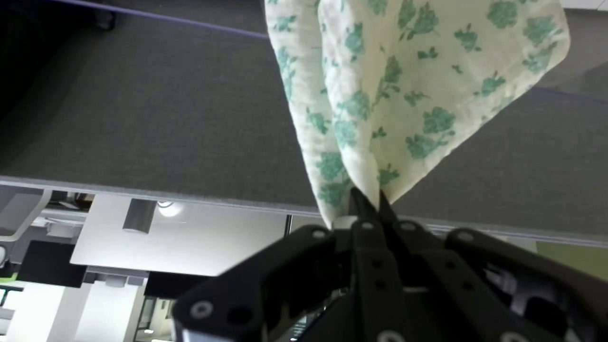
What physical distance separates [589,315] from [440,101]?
116 mm

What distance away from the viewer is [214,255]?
0.848 meters

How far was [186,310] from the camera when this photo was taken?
8.4 cm

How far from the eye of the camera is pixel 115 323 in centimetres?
293.6

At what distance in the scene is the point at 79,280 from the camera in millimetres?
2768

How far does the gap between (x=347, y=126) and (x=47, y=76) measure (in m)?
0.701

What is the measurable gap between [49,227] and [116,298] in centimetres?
81.2

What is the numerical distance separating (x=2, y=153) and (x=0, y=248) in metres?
2.985

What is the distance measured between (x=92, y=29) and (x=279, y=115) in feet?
1.403

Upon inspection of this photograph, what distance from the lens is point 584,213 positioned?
53.3 cm

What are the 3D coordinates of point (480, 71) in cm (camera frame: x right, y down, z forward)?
(8.9, -5.1, 17.7)

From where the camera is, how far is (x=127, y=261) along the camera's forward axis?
0.849 m

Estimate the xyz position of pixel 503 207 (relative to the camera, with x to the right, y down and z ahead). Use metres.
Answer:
(0.302, 0.054, 0.535)

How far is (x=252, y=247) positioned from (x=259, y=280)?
780 millimetres

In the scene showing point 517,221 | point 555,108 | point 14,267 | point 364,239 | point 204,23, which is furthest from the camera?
point 14,267

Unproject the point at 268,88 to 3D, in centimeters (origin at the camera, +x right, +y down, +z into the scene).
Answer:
(-6.7, -15.2, 62.4)

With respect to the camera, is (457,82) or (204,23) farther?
(204,23)

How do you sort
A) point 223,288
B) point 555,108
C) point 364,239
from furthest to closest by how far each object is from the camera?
1. point 555,108
2. point 364,239
3. point 223,288

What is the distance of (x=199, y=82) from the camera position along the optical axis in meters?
0.631

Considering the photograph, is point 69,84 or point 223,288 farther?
point 69,84

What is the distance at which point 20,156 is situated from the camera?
0.565 metres

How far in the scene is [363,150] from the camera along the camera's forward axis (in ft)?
0.513
